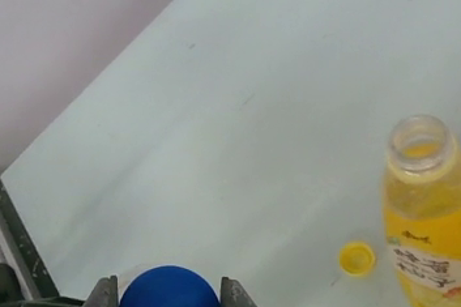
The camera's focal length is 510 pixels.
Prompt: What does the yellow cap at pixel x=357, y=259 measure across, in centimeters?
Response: approx. 3.0 cm

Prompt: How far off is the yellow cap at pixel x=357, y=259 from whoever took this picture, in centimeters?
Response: approx. 44.1 cm

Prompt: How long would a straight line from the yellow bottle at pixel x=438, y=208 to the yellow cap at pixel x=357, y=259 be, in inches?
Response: approx. 7.5 in

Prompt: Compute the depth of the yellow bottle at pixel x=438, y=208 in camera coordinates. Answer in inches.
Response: approx. 10.0 in

